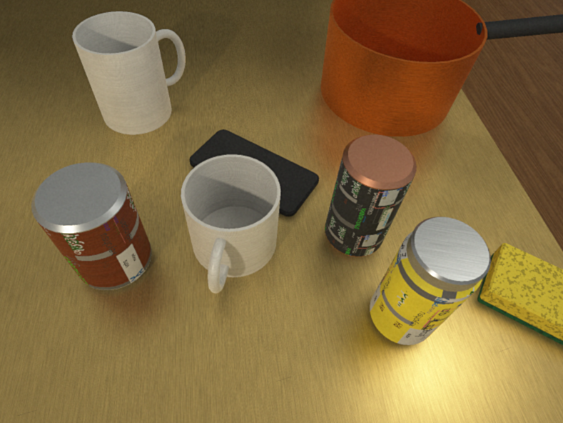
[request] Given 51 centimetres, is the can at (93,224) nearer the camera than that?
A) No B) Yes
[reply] B) Yes
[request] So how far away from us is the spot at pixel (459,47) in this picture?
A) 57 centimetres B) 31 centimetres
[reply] A) 57 centimetres
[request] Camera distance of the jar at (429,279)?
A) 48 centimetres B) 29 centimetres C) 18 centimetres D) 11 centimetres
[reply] B) 29 centimetres
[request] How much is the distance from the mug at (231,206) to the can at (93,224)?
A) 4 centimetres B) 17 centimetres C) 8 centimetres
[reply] B) 17 centimetres
